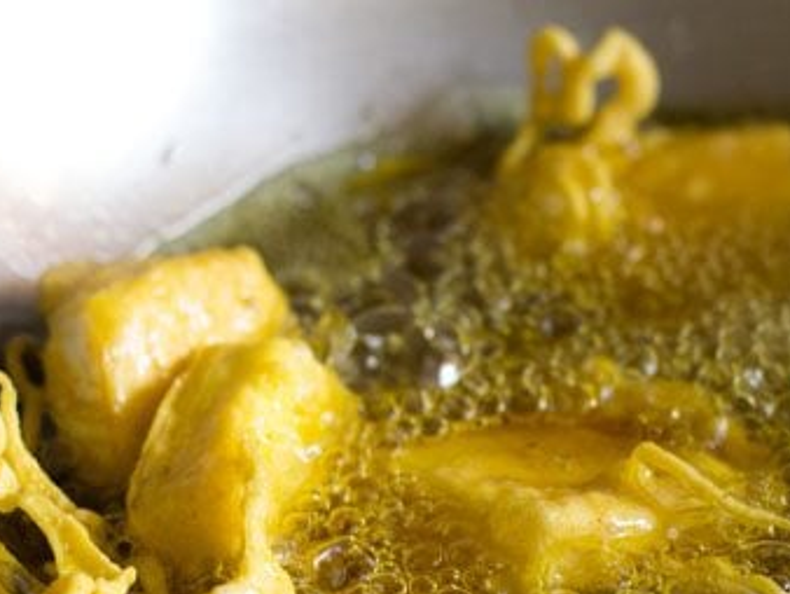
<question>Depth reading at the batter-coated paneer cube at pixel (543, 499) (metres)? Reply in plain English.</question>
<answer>0.401 metres or so.</answer>
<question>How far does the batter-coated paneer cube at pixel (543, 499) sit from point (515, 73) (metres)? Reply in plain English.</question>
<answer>Roughly 0.119 metres in a straight line.</answer>
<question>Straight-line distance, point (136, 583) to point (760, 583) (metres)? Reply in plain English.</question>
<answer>That's roughly 0.093 metres.</answer>
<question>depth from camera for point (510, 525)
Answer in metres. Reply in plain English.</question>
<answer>Depth: 0.400 metres.</answer>
